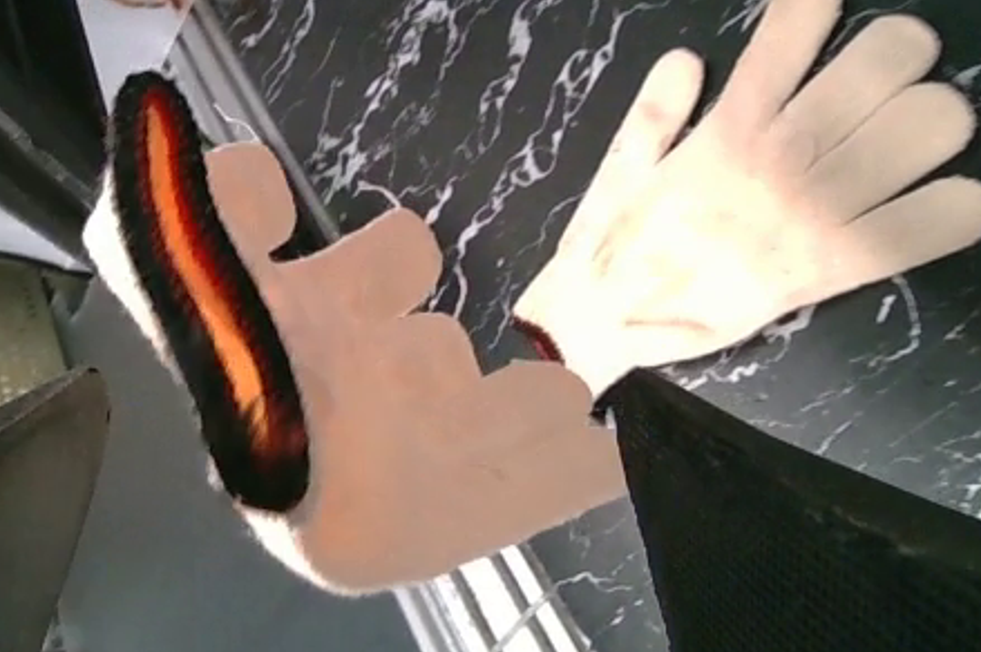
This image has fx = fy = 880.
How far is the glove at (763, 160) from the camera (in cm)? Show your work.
Real span ≈ 17.6 cm
Edges: (558, 247), (945, 85)
Span in pixels = √((945 − 558)² + (247 − 85)²) = 420 px
Distance = focal length × real span ÷ span in pixels = 880 × 17.6 ÷ 420 = 36.9 cm
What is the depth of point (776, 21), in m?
0.374
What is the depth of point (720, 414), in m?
0.117
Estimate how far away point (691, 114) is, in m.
0.406
